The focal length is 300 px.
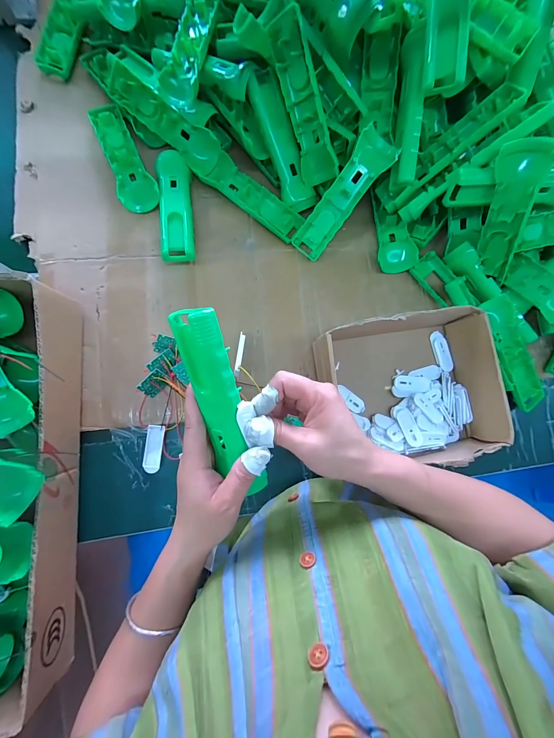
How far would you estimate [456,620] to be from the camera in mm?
178

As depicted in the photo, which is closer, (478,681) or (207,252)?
(478,681)

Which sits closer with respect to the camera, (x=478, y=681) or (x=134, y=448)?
(x=478, y=681)

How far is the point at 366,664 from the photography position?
0.167 metres

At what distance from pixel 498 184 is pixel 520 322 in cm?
17.4

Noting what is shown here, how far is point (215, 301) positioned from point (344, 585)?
1.099ft

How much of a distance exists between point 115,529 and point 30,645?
0.116m

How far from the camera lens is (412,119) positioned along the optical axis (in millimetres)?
353

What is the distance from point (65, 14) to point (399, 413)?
2.427 feet

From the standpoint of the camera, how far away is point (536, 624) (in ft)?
0.568

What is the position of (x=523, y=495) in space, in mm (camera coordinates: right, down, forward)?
(992, 508, 1205)

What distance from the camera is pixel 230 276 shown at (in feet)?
1.353

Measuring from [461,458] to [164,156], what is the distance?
0.550 metres

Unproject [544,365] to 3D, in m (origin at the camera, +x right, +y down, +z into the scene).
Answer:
(0.393, -0.005, 0.440)

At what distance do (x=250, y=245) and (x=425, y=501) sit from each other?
371 mm

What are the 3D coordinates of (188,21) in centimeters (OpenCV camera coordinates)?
(-11.7, -46.2, 39.9)

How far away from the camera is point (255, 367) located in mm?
395

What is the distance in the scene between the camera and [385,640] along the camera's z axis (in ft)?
0.577

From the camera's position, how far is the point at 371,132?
373 millimetres

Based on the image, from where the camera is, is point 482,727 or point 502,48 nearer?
point 482,727

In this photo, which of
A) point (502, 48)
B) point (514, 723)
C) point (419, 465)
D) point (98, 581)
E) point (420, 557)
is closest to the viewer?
point (514, 723)

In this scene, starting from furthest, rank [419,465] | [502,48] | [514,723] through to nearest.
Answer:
[502,48] > [419,465] > [514,723]

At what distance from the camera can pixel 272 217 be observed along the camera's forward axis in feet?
1.384
